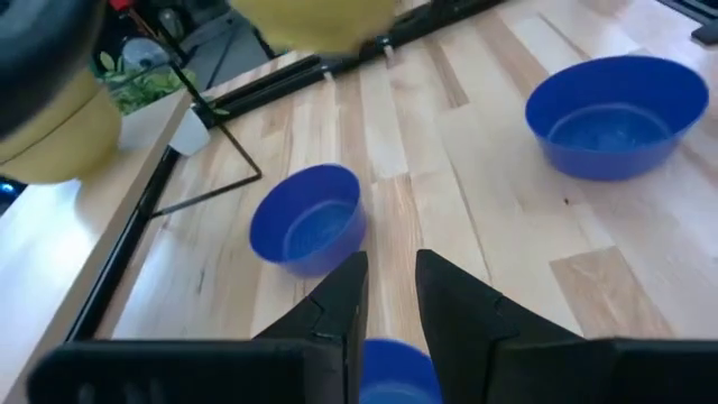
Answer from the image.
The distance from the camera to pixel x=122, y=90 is 53.9 cm.
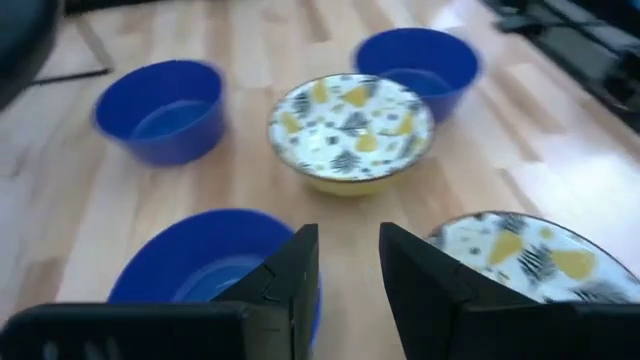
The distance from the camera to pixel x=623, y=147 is 29.1 cm.
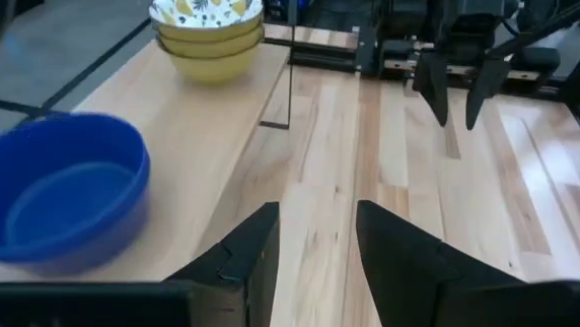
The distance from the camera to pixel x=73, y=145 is 27.8 cm.
